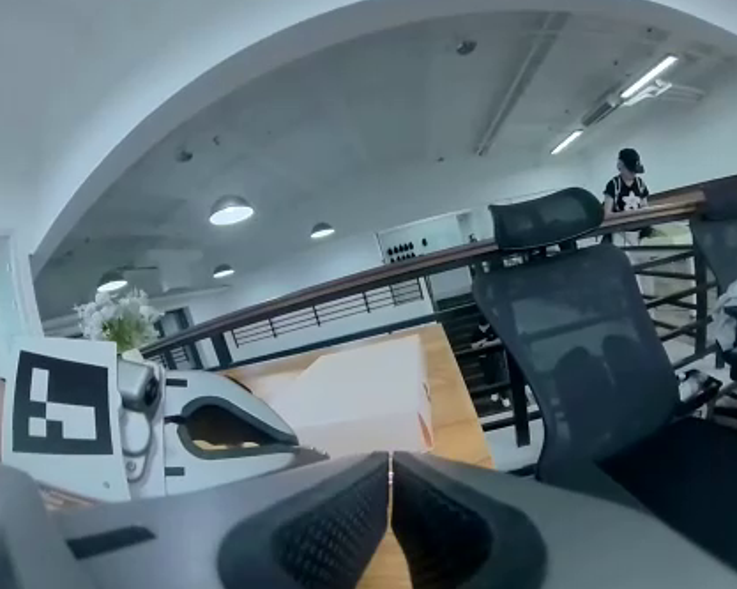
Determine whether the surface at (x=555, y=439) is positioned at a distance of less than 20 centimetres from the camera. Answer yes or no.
No
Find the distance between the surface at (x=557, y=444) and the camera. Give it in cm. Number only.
46.7
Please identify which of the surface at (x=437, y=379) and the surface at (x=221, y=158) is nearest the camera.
surface at (x=437, y=379)
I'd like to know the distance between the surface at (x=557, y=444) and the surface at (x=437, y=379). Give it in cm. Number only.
36.0
